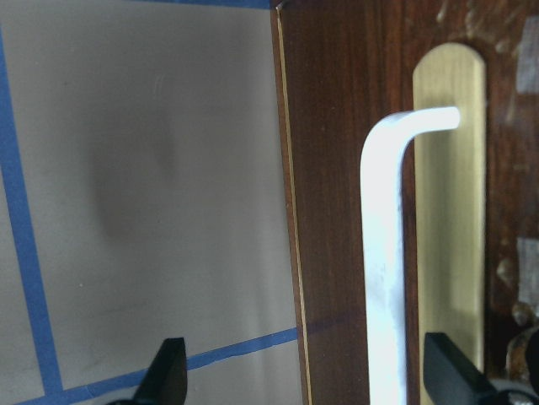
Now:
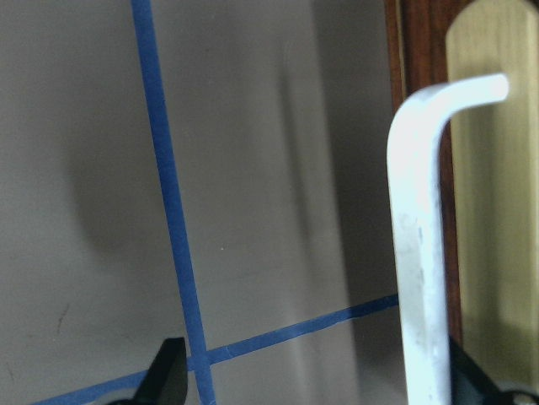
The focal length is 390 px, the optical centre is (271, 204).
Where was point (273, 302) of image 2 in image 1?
[140, 340]
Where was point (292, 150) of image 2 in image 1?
[163, 185]
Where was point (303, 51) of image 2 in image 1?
[175, 87]
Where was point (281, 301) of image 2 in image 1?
[150, 339]
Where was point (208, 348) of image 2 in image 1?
[65, 387]
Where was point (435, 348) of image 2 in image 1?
moved
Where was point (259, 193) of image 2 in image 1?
[125, 228]
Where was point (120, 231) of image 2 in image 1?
out of view
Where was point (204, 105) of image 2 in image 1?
[61, 137]
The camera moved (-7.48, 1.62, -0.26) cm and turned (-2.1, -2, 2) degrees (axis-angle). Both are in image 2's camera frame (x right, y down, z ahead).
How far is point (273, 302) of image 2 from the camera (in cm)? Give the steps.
Match in image 1: (140, 340)
Lens distortion: small
Corrected for the turn = (140, 340) rotated by (2.1, 2, -2) degrees = (161, 327)
Parallax in x = 161 − 273 = -112 px
Pixels from centre = 161 − 271 = -110 px
Depth = (focal length × move right − pixels from centre × move ahead) / parallax = (390 × (-7.48) − (-110) × (-0.26)) / (-112) = (-2917.2 − 28.6) / (-112) = -2945.8 / (-112) = 26.3 cm
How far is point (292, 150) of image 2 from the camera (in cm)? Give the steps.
Match in image 1: (163, 185)
Lens distortion: small
Corrected for the turn = (163, 185) rotated by (2.1, 2, -2) degrees = (176, 174)
Parallax in x = 176 − 292 = -116 px
Pixels from centre = 176 − 271 = -95 px
Depth = (focal length × move right − pixels from centre × move ahead) / parallax = (390 × (-7.48) − (-95) × (-0.26)) / (-116) = (-2917.2 − 24.7) / (-116) = -2941.9 / (-116) = 25.4 cm
